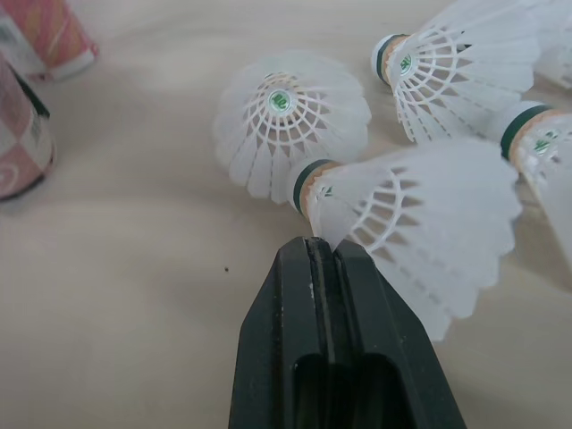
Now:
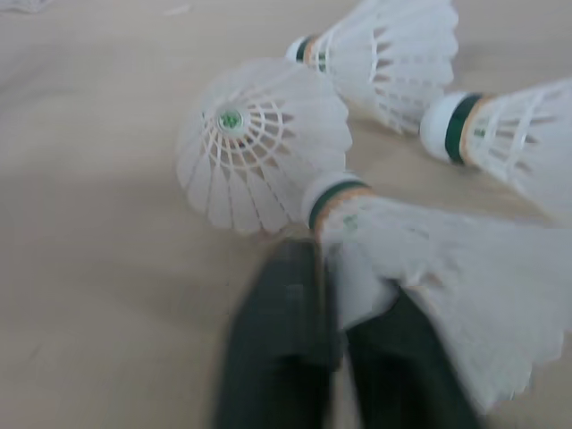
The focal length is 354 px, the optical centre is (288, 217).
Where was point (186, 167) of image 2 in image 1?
moved
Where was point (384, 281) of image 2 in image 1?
moved
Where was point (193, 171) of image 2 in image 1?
moved
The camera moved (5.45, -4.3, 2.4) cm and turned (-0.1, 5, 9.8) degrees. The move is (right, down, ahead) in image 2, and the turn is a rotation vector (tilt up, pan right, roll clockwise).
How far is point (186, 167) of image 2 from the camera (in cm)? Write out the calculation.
Match in image 1: it moved, so can't triangulate
Estimated depth ≈ 13.9 cm
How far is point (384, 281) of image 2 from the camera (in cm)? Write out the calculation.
Match in image 1: it moved, so can't triangulate
Estimated depth ≈ 7.2 cm
